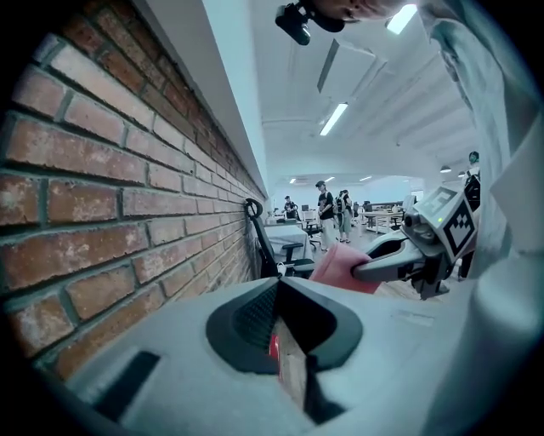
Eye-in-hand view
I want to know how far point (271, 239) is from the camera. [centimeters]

~151.1 centimeters.

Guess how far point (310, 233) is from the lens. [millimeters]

~3257 millimeters.

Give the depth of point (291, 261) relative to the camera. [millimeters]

~1434 millimeters.

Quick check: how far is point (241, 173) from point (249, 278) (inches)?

~34.7 inches.

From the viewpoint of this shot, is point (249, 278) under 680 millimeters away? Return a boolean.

False

